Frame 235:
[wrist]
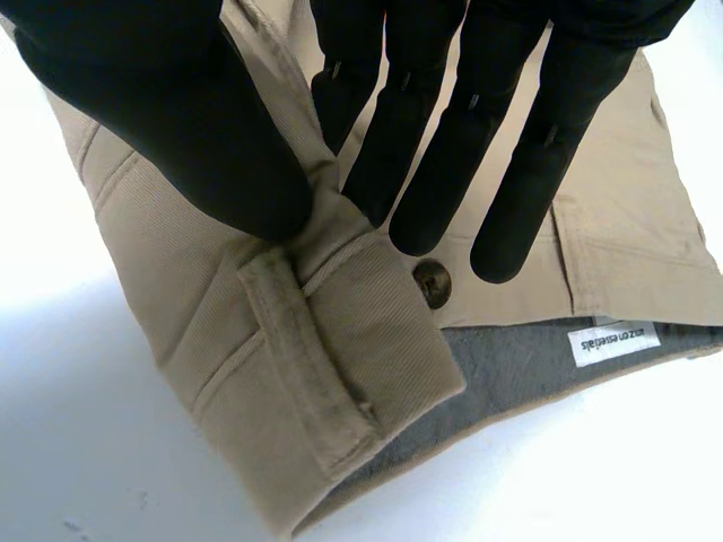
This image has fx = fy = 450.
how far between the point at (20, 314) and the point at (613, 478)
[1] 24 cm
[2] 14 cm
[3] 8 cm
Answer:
1
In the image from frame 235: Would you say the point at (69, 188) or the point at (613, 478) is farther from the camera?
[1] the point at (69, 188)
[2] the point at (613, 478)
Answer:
2
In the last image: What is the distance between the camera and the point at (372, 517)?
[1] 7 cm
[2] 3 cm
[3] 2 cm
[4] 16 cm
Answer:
4
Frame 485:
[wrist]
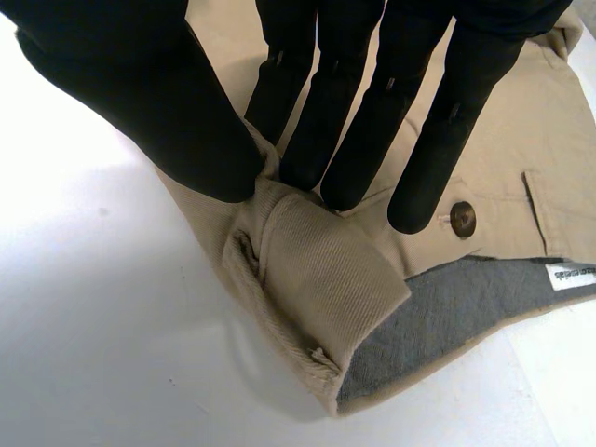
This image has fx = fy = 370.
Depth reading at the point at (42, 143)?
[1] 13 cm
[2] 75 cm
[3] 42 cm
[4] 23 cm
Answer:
1
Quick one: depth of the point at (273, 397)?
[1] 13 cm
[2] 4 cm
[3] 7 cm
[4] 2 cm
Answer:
1
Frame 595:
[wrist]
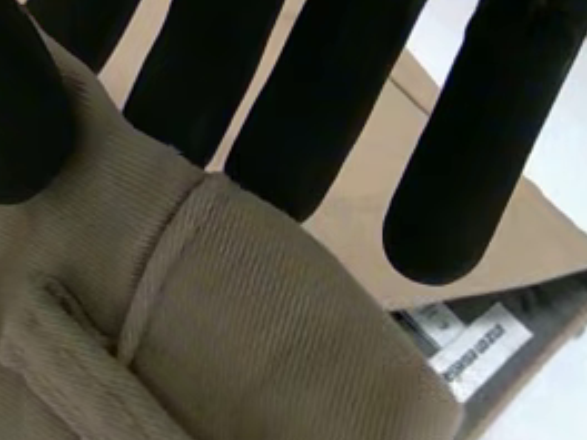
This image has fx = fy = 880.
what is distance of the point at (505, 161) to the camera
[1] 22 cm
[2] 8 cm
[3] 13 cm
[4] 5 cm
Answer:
3
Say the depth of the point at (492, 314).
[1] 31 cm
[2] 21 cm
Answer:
1
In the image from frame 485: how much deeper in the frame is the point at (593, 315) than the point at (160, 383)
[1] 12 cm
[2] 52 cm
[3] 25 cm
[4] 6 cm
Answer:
1
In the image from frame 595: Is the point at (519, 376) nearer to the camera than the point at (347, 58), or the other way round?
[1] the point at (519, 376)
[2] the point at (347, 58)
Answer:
2
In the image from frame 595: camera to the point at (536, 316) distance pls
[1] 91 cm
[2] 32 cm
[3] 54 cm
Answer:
2
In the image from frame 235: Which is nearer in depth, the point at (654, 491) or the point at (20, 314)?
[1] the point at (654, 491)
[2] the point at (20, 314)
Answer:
2
